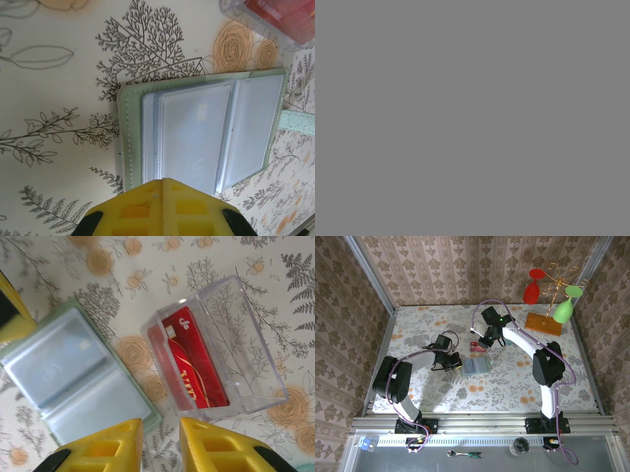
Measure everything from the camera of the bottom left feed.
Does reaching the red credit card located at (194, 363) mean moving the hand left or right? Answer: From what I can see, right.
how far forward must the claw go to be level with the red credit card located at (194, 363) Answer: Around 7.7 cm forward.
